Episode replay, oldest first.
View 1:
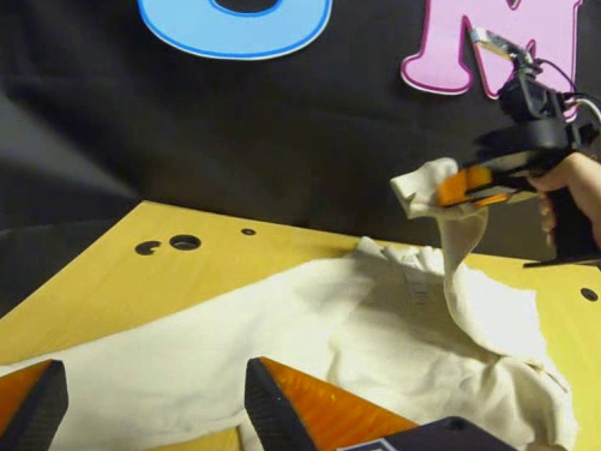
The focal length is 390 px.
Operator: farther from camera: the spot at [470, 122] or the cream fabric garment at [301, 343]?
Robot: the spot at [470, 122]
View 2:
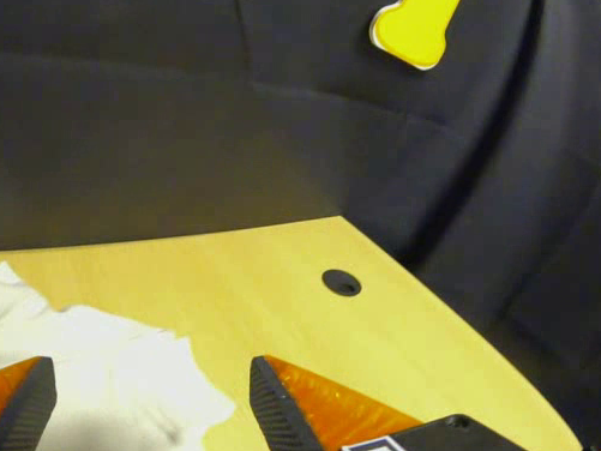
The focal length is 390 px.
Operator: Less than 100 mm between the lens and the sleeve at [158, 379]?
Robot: no
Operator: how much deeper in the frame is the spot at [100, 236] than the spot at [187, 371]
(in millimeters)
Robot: 54 mm
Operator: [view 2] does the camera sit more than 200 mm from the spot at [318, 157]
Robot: yes
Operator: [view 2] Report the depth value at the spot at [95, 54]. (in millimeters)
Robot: 190 mm
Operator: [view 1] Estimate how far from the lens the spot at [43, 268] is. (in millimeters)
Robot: 654 mm
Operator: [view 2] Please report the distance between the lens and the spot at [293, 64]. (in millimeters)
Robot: 294 mm
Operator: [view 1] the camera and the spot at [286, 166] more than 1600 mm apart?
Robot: no
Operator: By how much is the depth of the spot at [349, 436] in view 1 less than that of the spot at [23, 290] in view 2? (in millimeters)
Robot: 165 mm
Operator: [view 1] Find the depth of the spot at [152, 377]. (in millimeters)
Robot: 347 mm
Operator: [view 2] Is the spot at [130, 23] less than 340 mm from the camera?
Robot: yes
